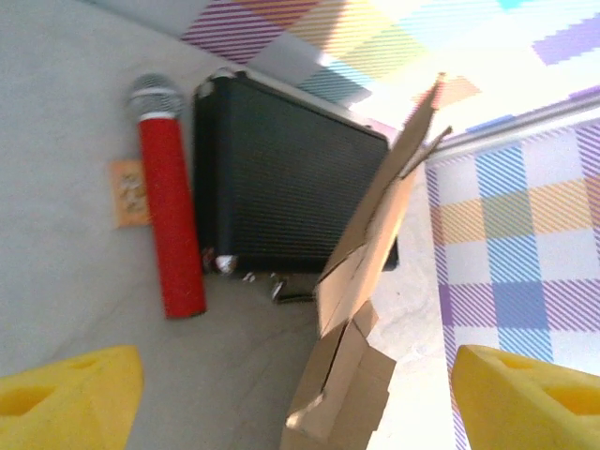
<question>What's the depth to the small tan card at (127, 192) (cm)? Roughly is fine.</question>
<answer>33</answer>
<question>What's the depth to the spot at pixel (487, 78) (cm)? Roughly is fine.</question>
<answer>55</answer>
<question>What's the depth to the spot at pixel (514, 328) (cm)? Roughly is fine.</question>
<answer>70</answer>
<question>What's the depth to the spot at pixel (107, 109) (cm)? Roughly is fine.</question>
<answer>34</answer>
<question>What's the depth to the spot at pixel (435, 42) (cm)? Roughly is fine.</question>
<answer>45</answer>
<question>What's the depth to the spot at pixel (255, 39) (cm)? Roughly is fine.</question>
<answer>42</answer>
